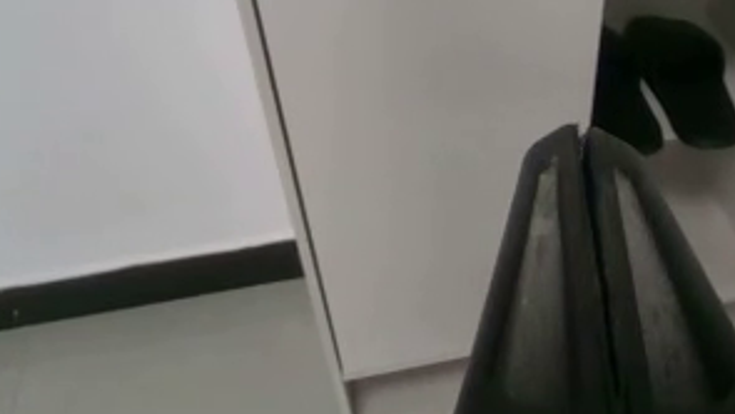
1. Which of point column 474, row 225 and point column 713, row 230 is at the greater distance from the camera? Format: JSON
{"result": "point column 713, row 230"}
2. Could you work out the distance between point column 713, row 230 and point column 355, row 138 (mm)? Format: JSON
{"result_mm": 612}
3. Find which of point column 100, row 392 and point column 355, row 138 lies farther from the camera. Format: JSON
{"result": "point column 100, row 392"}
